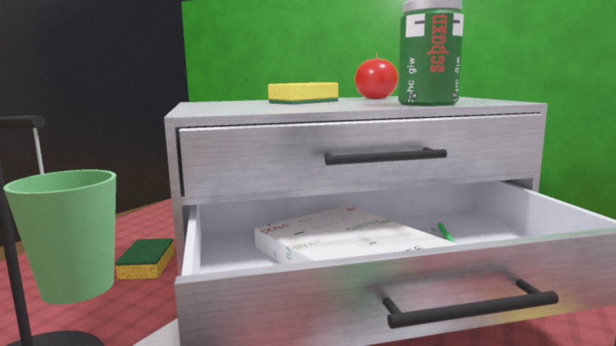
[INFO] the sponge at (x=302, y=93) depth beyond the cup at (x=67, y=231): 33 cm.
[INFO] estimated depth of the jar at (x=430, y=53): 57 cm.
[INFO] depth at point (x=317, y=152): 52 cm.
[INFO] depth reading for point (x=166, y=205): 116 cm.
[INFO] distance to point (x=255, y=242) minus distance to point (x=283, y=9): -51 cm.
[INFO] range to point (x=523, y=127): 58 cm.
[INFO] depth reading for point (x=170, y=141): 49 cm.
